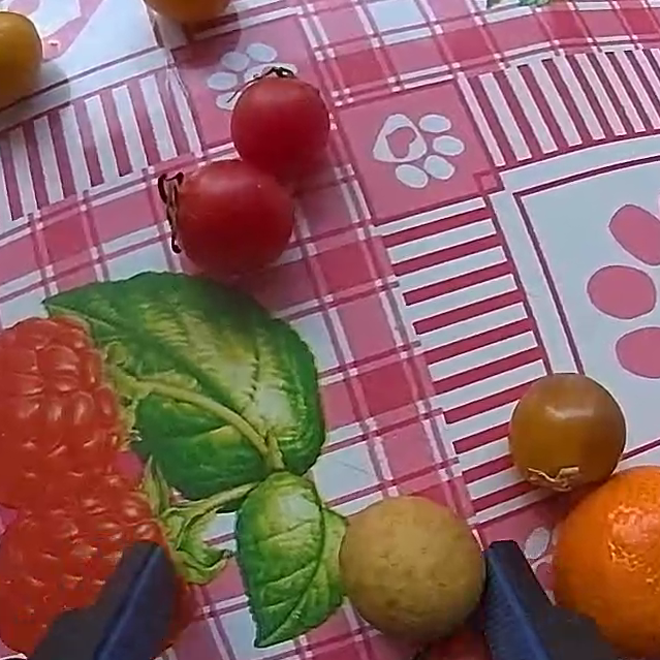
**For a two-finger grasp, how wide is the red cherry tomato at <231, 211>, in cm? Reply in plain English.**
It's about 2.2cm across.

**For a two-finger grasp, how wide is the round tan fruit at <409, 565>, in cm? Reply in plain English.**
It's about 2.6cm across.

